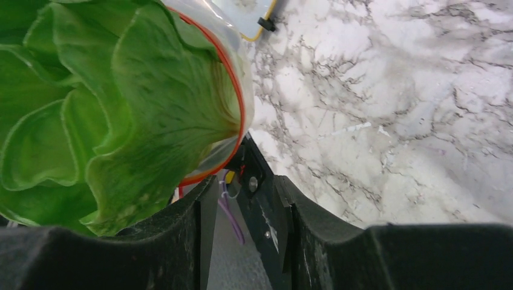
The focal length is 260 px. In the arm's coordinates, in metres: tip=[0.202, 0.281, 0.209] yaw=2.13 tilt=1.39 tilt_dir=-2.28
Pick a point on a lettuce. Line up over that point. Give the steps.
Lettuce: at (118, 96)
Spot straight below the gripper: (426, 201)
Offset right in the picture ≈ 0.033 m, ignoring height (the point only appears left of the landing spot because of the viewpoint)
Offset up in the picture ≈ 0.015 m
Picture right, in the arm's axes = (cos(yaw), sin(yaw)) = (cos(2.13), sin(2.13)) = (-0.531, 0.848)
Picture up, in the arm's axes = (-sin(yaw), cos(yaw)) = (-0.848, -0.531)
Move = offset right × picture right + offset up × picture up = 0.033 × (-0.531, 0.848) + 0.015 × (-0.848, -0.531) = (-0.030, 0.020) m
New position = tip + move = (0.202, 0.281) + (-0.030, 0.020) = (0.172, 0.301) m
Distance to move = √((-0.030)² + 0.020²) = 0.036 m
Lined up already (within 0.02 m)? 0.036 ≥ 0.02, so no
